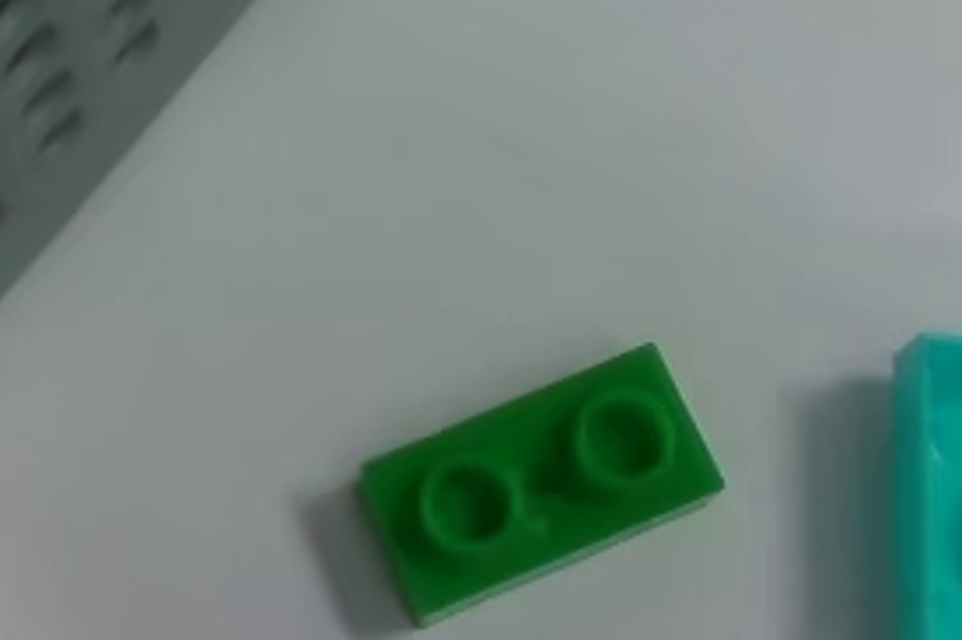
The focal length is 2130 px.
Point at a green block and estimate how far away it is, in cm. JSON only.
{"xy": [571, 470], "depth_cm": 20.0}
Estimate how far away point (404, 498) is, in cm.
20.2
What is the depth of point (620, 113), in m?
0.219
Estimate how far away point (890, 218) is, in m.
0.216
